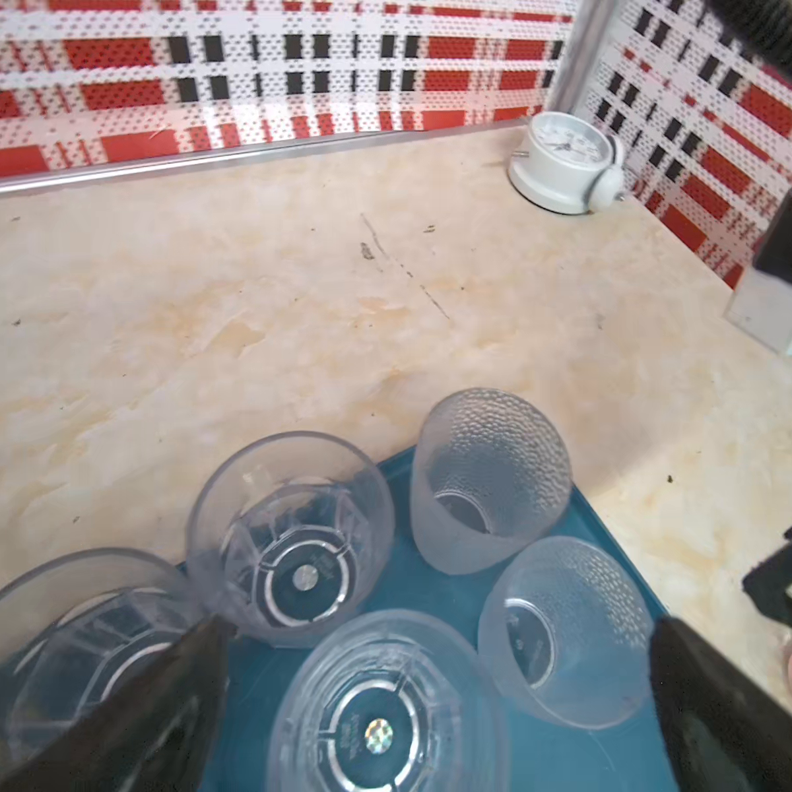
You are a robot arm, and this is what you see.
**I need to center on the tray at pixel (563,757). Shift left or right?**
right

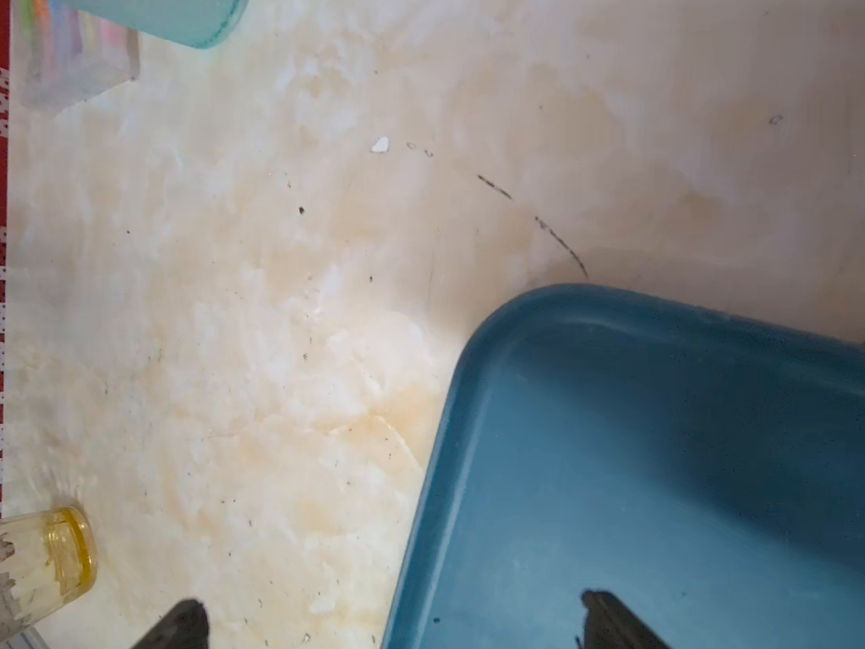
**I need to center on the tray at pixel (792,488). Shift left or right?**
right

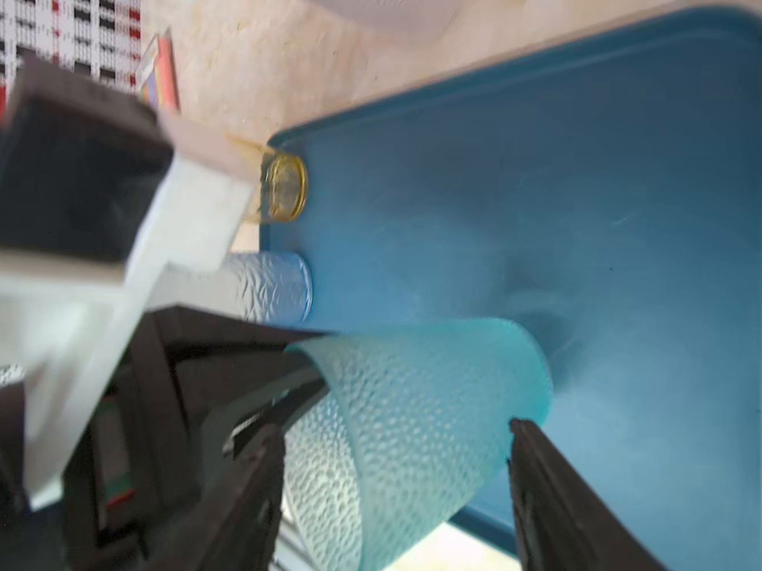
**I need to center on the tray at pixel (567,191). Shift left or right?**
right

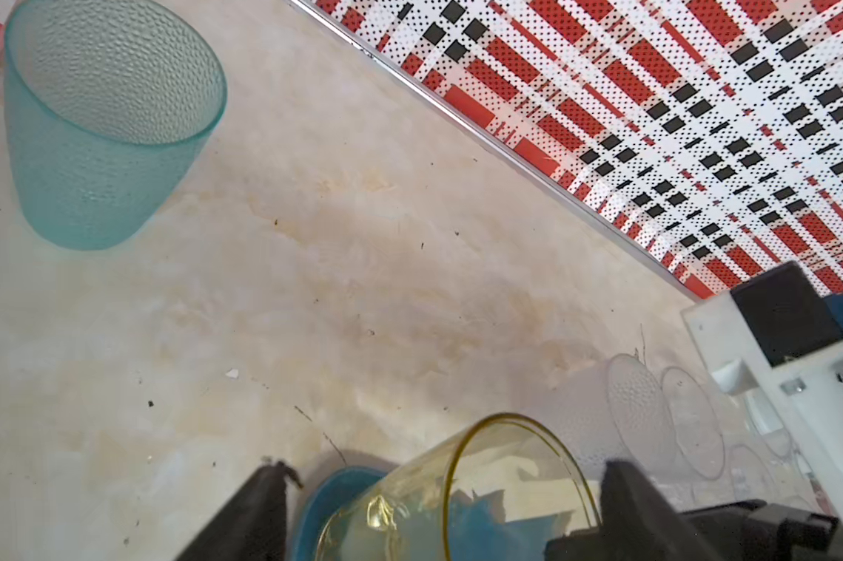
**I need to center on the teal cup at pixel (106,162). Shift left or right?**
left

